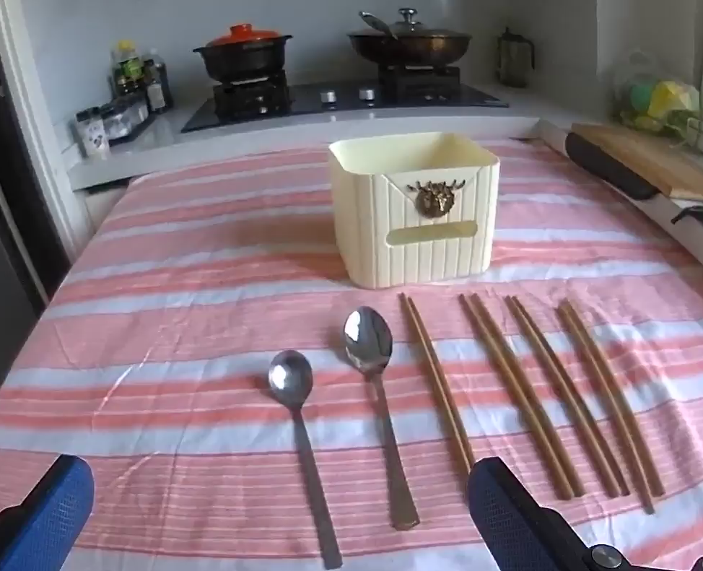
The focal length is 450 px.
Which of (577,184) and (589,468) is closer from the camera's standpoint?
(589,468)

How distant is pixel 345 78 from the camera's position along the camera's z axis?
4.281 ft

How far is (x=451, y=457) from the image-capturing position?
0.287m

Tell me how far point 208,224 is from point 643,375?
560 millimetres

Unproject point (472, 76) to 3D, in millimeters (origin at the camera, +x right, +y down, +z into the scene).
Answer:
(421, -694, 1339)

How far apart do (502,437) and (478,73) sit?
1.353 m

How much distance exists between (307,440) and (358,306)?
16.1cm

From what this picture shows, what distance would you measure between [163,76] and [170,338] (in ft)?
3.566

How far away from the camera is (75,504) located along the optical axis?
82 mm

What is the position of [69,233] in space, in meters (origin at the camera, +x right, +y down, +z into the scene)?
(-0.582, -0.124, 0.798)

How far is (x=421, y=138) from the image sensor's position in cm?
50.0

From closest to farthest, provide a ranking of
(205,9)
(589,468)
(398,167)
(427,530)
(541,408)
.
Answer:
(427,530) < (589,468) < (541,408) < (398,167) < (205,9)

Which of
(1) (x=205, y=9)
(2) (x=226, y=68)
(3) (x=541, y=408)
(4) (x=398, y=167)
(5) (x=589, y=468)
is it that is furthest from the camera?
(1) (x=205, y=9)

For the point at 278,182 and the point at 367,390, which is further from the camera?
the point at 278,182

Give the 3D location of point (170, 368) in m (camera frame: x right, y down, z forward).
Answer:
(-0.160, 0.073, 0.367)

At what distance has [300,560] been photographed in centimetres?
22.6

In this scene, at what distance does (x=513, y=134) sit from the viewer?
88.3 cm

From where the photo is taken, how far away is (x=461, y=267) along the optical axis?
1.512 ft

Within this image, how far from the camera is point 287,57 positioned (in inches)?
49.11

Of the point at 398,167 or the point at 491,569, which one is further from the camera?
the point at 398,167

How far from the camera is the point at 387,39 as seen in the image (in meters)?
0.920

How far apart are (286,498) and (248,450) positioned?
50 millimetres

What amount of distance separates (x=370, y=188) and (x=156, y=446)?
281mm
